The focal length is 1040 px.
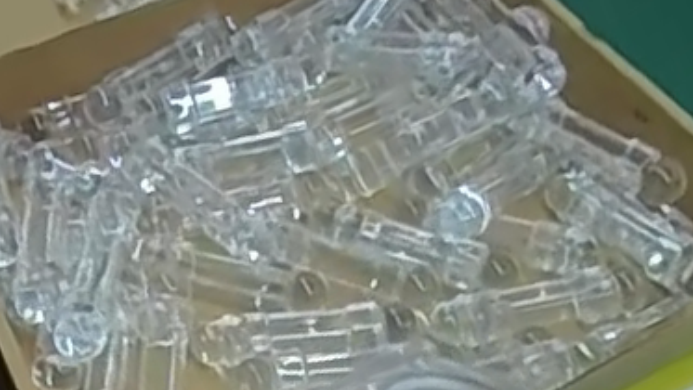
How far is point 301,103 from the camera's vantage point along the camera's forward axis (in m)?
0.515

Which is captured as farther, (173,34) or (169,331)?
(173,34)

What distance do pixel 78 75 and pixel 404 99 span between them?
0.542 ft

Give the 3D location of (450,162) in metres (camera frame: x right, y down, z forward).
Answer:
(0.049, -0.016, 0.511)

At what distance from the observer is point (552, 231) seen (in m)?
0.489

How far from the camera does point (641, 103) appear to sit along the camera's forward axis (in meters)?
0.502

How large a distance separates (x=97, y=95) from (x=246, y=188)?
3.33 inches

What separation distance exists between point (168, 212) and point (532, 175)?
175 millimetres

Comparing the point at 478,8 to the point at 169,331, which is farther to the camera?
the point at 478,8

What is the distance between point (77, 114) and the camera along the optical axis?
0.518m

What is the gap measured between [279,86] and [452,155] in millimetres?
90

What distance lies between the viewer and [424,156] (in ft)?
1.666

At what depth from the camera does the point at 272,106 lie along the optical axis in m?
0.514

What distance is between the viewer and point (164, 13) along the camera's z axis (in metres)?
0.520

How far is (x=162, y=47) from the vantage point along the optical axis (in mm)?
521

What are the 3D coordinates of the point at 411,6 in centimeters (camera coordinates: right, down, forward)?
(3.4, -10.1, 56.7)

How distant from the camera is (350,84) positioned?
0.529m

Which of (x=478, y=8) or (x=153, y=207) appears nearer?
(x=153, y=207)

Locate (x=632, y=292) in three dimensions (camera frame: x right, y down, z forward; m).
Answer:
(0.123, 0.043, 0.467)

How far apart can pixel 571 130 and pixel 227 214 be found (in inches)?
6.70

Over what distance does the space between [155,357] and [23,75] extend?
15.7 centimetres
